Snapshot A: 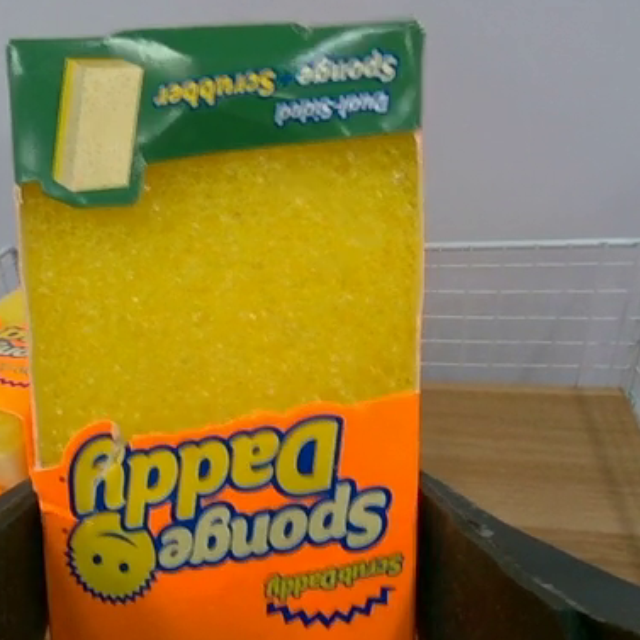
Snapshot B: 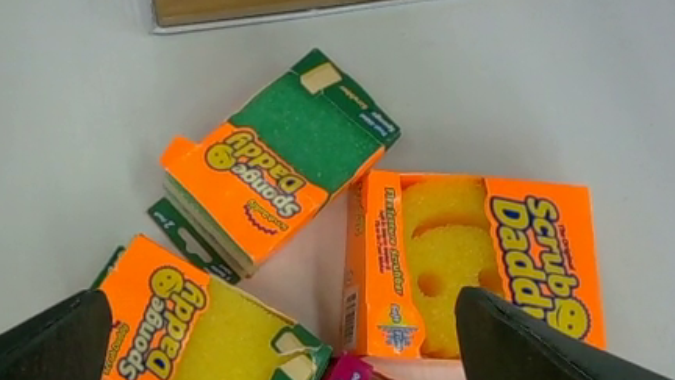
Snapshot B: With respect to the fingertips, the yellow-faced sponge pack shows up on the left side of the frame.
